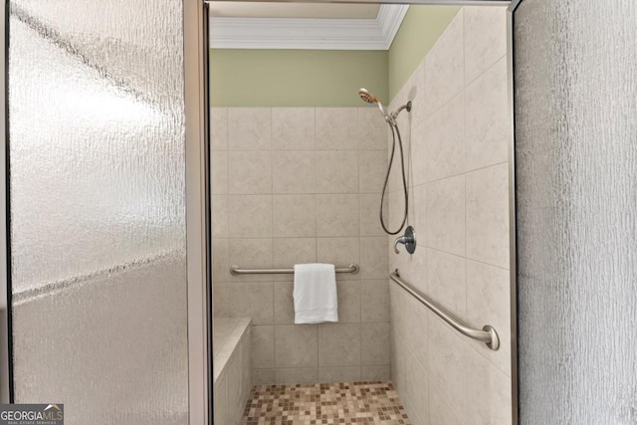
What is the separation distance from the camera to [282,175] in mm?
2270

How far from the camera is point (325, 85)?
7.52ft

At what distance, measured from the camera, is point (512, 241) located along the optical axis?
31.2 inches

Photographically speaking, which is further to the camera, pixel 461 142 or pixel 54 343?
pixel 461 142

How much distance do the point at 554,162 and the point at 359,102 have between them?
5.66ft

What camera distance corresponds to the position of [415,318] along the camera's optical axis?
5.75 ft

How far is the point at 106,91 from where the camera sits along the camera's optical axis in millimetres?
615

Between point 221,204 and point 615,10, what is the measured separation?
6.62ft

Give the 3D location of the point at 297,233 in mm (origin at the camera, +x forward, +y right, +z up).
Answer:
(2281, -128, -125)

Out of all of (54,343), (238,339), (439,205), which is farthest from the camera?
(238,339)

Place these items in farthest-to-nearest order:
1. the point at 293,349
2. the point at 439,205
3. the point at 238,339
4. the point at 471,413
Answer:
the point at 293,349 → the point at 238,339 → the point at 439,205 → the point at 471,413

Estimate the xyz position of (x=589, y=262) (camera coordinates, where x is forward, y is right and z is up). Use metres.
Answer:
(0.56, 0.40, -0.07)

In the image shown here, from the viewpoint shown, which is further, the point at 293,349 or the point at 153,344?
the point at 293,349

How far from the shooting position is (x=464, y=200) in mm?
1209

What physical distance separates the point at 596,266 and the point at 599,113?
219 mm

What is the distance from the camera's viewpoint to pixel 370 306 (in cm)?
229

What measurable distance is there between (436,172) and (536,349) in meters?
0.86

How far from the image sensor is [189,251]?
691 mm

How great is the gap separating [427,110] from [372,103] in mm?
570

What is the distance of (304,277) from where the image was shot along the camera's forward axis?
7.21 feet

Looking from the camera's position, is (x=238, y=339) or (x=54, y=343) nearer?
(x=54, y=343)

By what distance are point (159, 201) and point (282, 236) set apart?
163 cm

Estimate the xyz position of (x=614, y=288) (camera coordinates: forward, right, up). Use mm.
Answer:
(518, 403, -103)
